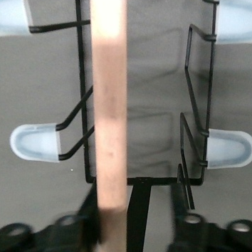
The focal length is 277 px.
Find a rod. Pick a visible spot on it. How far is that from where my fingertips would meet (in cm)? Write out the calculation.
Where the fingertips would meet: pixel (138, 211), depth ≈ 16.4 cm
Rod: pixel (107, 76), depth ≈ 9.9 cm
Ahead = object depth - fingertip depth = 9.9 - 16.4 = -6.5 cm
Right of the fingertips ≈ -0.7 cm
Down from the fingertips ≈ -7.3 cm
Total distance = √(ahead² + right² + down²) = √((-6.5)² + (-0.7)² + (-7.3)²) = 9.8 cm
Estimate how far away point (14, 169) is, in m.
0.32
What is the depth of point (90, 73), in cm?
28.4
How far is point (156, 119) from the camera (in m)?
0.29
